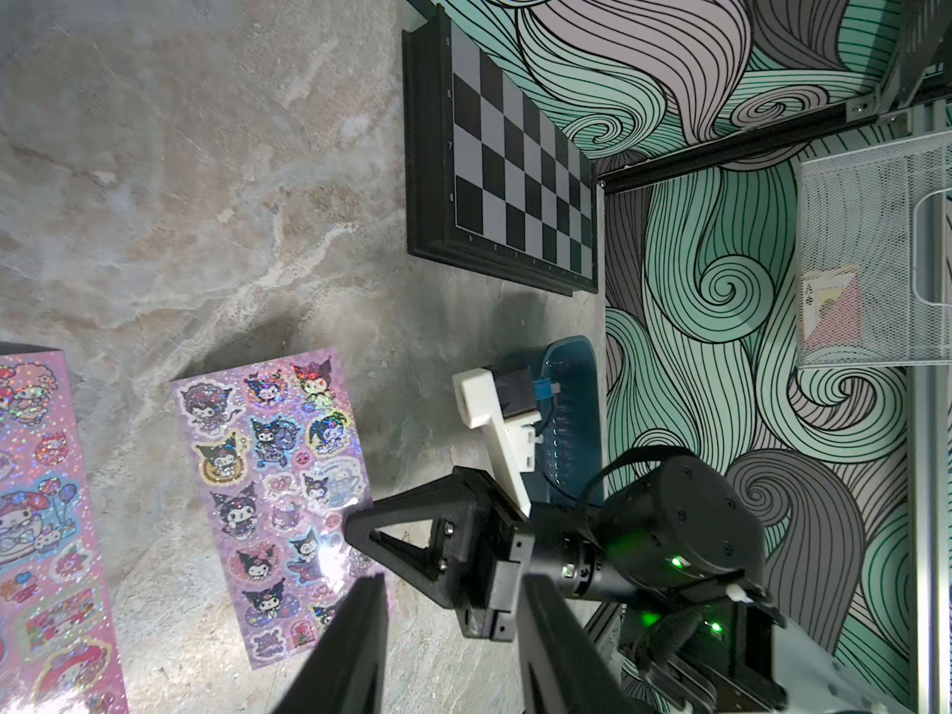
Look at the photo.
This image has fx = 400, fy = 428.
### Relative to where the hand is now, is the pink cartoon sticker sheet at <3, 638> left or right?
left

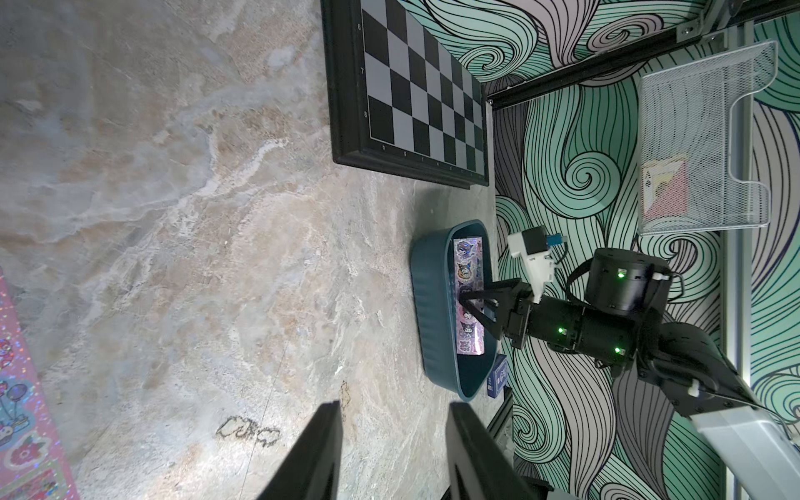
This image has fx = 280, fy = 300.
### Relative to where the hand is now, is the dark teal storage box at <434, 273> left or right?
right

